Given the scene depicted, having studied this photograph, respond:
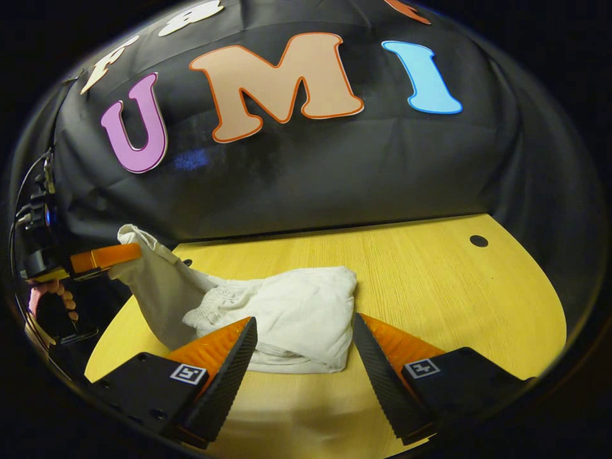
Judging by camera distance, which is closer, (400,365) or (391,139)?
(400,365)

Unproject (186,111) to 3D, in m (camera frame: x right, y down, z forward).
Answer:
(-0.290, -0.332, 0.355)

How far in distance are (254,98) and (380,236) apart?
19.85 inches

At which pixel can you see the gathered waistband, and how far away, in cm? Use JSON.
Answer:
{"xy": [218, 299], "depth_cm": 34.0}

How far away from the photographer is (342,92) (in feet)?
1.197

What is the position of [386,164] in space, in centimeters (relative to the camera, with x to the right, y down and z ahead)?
(19.7, -18.3, 45.2)

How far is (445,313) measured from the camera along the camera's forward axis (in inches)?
10.44

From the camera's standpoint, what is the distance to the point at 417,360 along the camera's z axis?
0.238ft

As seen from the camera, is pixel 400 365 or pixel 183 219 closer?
pixel 400 365

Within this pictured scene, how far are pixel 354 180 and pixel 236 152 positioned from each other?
0.303 metres

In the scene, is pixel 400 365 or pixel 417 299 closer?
pixel 400 365

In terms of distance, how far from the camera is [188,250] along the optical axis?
2.200 feet

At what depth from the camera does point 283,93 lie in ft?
1.176

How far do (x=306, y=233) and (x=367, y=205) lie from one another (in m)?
0.205

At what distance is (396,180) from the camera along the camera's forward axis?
1.546ft

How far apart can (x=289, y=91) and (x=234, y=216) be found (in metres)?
0.416

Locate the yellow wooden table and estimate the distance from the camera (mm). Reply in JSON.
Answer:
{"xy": [435, 287], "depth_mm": 327}

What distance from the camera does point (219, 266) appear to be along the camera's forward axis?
54.7 cm

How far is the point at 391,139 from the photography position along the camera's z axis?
416 mm
